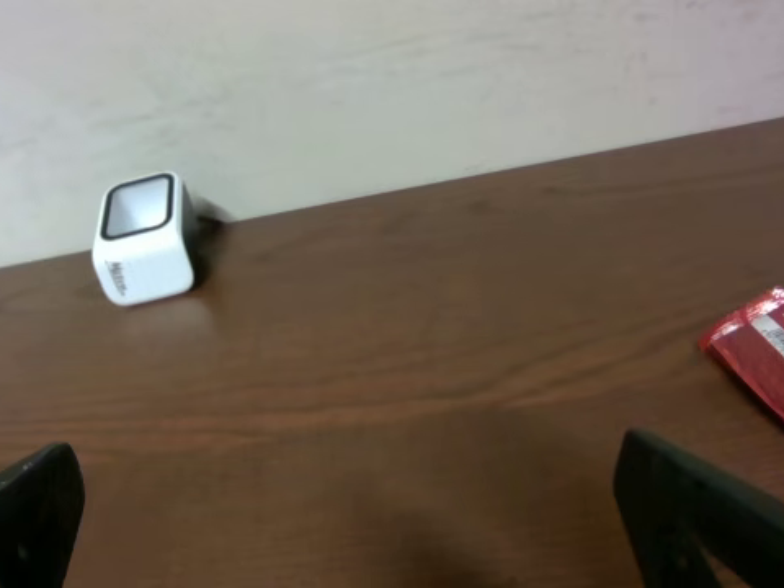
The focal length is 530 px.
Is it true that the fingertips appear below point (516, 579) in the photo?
no
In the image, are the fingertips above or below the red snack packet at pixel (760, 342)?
below
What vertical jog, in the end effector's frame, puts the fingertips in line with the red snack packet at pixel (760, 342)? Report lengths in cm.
6.4 cm down
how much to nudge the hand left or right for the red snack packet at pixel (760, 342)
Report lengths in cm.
21.4 cm to the right
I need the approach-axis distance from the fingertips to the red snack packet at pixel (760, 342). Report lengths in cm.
16.3 cm
